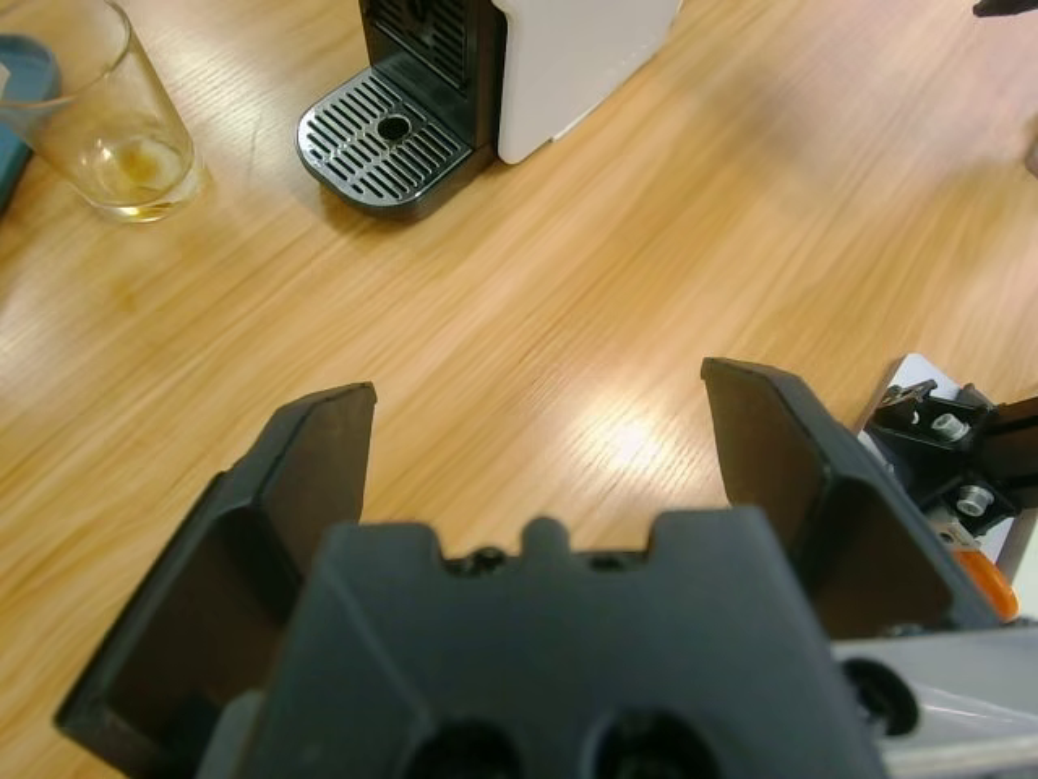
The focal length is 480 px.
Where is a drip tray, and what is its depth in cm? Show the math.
Location: (368, 142)
Edge pixels: (320, 101), (440, 201)
Span in pixels = sqrt((440 - 320)^2 + (201 - 101)^2) = 156 px
Actual span ≈ 8.7 cm
Depth = focal length * actual span / span in pixels = 480 * 8.7 / 156 = 26.8 cm
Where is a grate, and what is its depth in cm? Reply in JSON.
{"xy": [430, 28], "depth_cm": 23.4}
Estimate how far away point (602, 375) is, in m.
0.288
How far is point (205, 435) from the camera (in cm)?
24.6
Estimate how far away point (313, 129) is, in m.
0.273
